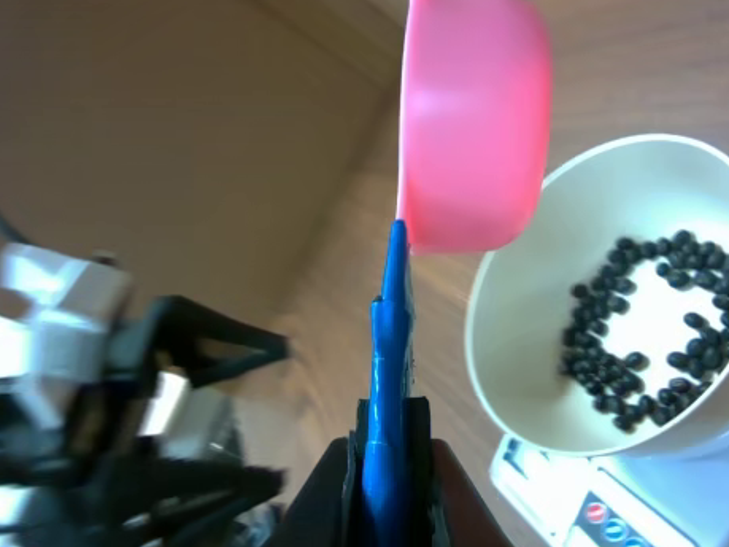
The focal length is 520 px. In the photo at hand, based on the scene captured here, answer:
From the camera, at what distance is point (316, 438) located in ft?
2.208

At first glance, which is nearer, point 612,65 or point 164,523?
point 164,523

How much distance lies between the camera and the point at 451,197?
12.8 centimetres

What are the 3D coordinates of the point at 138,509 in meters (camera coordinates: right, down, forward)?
(-0.097, 0.102, 0.227)

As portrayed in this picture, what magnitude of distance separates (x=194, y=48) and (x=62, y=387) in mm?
760

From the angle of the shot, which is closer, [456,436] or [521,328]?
[521,328]

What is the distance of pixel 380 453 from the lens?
0.076 metres

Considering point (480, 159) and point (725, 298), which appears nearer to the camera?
point (480, 159)

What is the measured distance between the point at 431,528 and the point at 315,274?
854 millimetres

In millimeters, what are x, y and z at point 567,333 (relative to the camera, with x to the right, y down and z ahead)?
(131, 38, 324)

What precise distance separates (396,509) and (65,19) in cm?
96.3

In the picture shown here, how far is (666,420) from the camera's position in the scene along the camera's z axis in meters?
0.250

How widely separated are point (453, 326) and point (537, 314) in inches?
7.07

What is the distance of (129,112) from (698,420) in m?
0.901

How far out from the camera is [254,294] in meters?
1.011

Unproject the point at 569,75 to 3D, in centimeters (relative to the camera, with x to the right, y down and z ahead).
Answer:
(20.5, -19.8, 50.2)

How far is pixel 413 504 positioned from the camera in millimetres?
75

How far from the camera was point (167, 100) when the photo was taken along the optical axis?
0.869 meters

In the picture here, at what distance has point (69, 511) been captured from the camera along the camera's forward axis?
231mm

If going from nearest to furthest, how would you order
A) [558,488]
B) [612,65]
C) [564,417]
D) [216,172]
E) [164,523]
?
[164,523] → [564,417] → [558,488] → [612,65] → [216,172]

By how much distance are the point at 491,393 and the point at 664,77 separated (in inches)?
11.65

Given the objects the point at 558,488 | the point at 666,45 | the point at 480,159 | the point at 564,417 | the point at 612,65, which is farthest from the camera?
the point at 612,65

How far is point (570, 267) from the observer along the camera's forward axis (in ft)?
1.079
